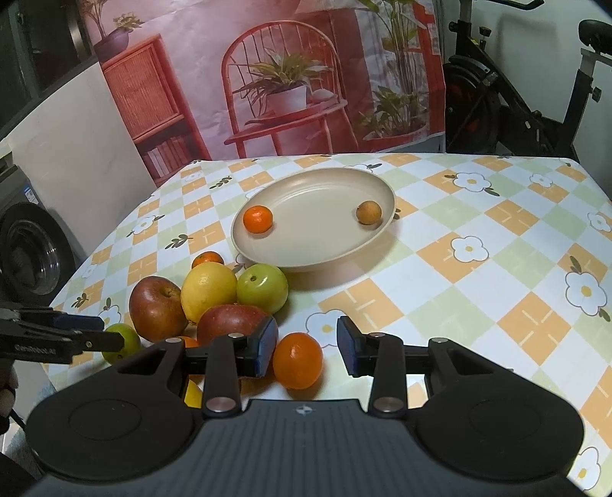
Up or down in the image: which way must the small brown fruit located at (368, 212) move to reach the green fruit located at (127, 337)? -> Down.
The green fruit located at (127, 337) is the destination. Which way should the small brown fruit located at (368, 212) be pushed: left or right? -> Left.
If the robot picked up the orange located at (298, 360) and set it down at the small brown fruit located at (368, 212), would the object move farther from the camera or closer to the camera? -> Farther.
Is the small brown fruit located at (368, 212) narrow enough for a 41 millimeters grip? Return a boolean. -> True
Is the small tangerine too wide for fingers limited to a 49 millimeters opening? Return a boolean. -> False
